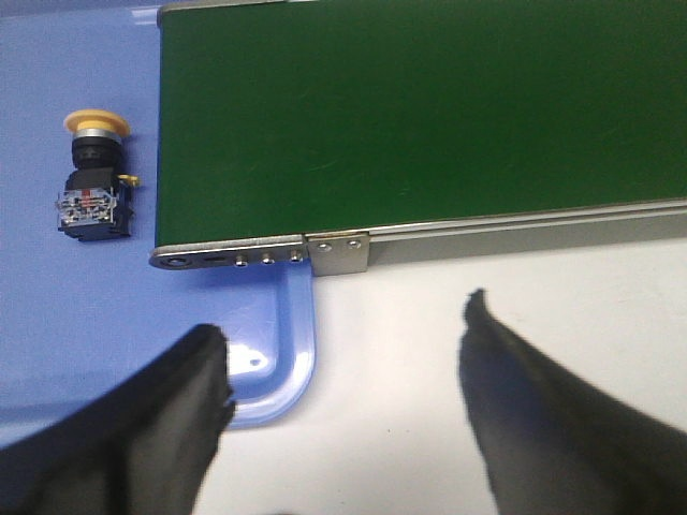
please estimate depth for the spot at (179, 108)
29.6cm.
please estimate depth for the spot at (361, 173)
28.1cm.
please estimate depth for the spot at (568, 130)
28.6cm.
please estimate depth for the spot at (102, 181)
32.3cm.
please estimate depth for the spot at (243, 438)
30.1cm.
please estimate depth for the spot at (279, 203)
27.5cm.
